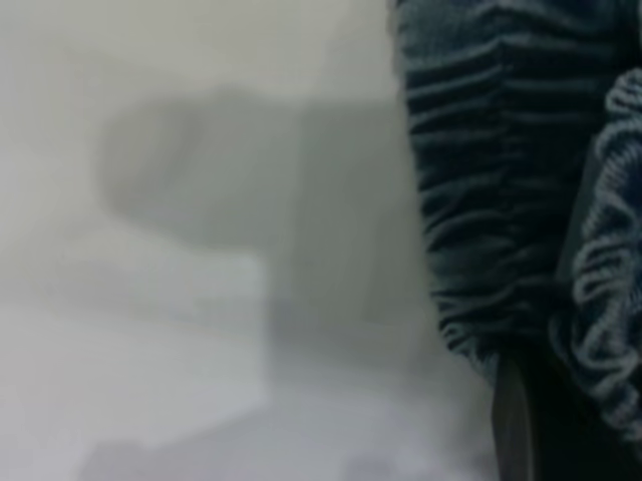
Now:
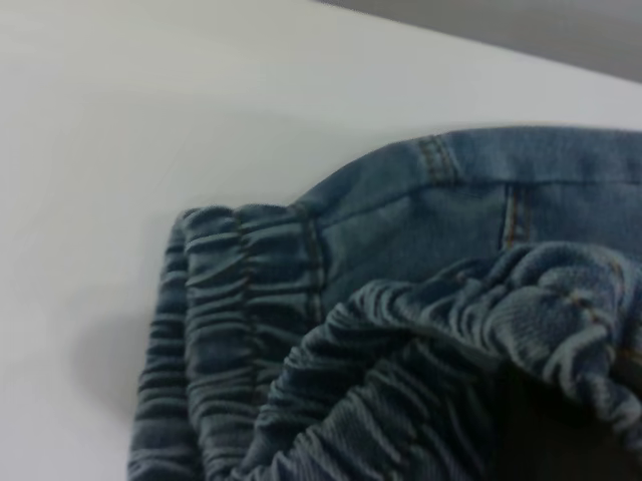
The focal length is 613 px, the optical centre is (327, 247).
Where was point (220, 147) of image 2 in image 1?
out of view
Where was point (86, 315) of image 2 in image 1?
out of view
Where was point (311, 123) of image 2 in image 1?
out of view
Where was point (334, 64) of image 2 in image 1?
out of view
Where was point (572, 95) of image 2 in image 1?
out of view
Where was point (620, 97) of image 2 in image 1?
out of view
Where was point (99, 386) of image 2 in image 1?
out of view
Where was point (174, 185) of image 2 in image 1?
out of view
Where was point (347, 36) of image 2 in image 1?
out of view
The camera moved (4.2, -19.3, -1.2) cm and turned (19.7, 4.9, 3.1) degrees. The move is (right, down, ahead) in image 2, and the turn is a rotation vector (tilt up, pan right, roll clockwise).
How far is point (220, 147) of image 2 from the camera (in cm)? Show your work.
Match in image 1: out of view, so can't triangulate
Depth by eye ≈ 22.8 cm
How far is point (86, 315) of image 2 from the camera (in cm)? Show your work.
Match in image 1: out of view, so can't triangulate
Depth by eye ≈ 19.8 cm
